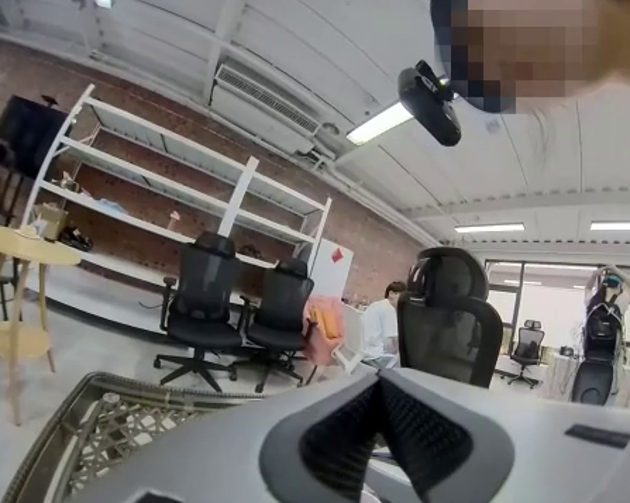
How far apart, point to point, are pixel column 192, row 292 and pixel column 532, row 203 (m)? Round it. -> 3.7
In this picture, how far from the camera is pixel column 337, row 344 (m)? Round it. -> 1.7
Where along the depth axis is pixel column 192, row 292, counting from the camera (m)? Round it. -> 1.5
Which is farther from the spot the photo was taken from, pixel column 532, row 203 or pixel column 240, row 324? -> pixel column 532, row 203
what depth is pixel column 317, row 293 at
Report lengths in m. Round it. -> 2.3
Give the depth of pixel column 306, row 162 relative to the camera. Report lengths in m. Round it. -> 2.7
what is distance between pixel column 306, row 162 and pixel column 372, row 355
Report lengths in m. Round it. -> 2.4
